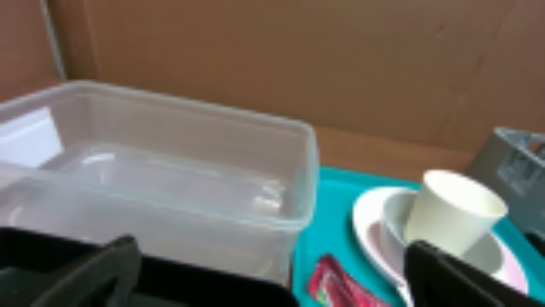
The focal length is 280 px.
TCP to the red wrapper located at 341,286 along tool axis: 11.4 cm.
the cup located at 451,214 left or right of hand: Right.
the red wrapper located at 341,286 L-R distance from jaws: Right: 6.7 cm.
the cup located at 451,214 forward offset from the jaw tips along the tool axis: 14.0 cm.
